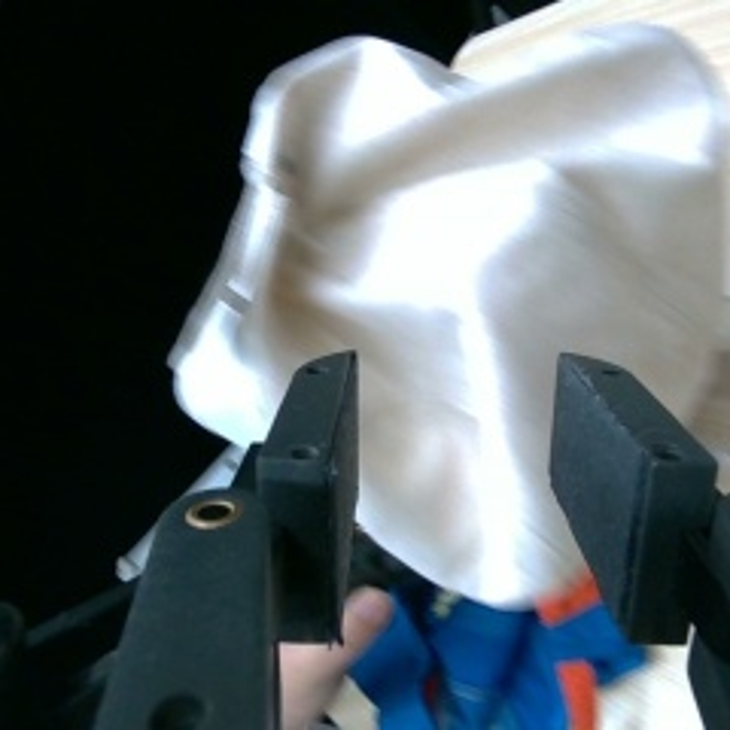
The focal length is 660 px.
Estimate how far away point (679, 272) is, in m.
0.202
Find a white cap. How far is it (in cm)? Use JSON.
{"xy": [472, 305], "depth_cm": 17.1}
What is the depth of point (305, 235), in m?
0.192
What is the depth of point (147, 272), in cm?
116.1
